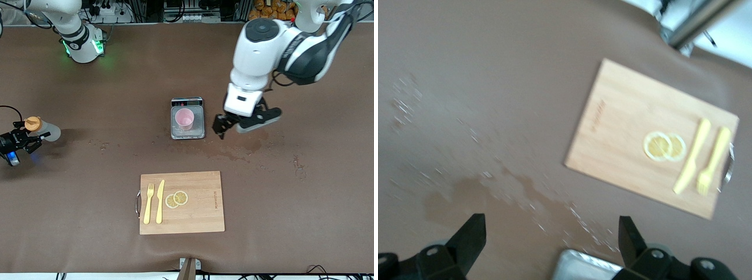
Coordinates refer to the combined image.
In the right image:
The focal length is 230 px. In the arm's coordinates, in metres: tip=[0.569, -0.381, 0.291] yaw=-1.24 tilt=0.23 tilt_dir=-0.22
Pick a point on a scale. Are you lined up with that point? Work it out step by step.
Scale: pixel (588, 269)
Where the gripper would land: (544, 189)
Offset right in the picture ≈ 0.079 m
Offset up in the picture ≈ -0.142 m
Picture right, in the arm's axes = (cos(yaw), sin(yaw)) = (cos(-1.24), sin(-1.24)) = (0.325, -0.946)
Picture up, in the arm's axes = (-sin(yaw), cos(yaw)) = (0.946, 0.325)
Move = offset right · picture right + offset up · picture up = 0.079 · (0.325, -0.946) + (-0.142) · (0.946, 0.325) = (-0.109, -0.121) m
New position = tip + move = (0.569, -0.381) + (-0.109, -0.121) = (0.460, -0.502) m
Distance to move = √((-0.109)² + (-0.121)²) = 0.163 m
Lined up (within 0.02 m)? 0.163 ≥ 0.02, so no
